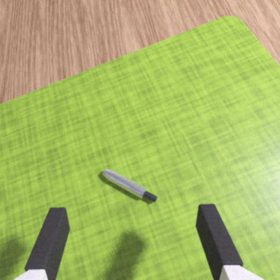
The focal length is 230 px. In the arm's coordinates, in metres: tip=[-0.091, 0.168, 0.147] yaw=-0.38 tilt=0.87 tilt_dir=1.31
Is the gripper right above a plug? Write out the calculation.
Plug: at (129, 185)
Where the gripper would land if it went straight down: (143, 222)
Gap right in the image ≈ -0.010 m
Gap up in the image ≈ 0.030 m
Image right, in the arm's axes = (cos(yaw), sin(yaw)) = (cos(-0.38), sin(-0.38)) = (0.929, -0.371)
Image up, in the arm's axes = (-sin(yaw), cos(yaw)) = (0.371, 0.929)
Move = gap right · image right + gap up · image up = -0.010 · (0.929, -0.371) + 0.030 · (0.371, 0.929) = (0.002, 0.032) m
New position = tip + move = (-0.091, 0.168) + (0.002, 0.032) = (-0.089, 0.200) m
Distance to move = √(0.002² + 0.032²) = 0.032 m
Lined up (within 0.02 m)? 0.032 ≥ 0.02, so no
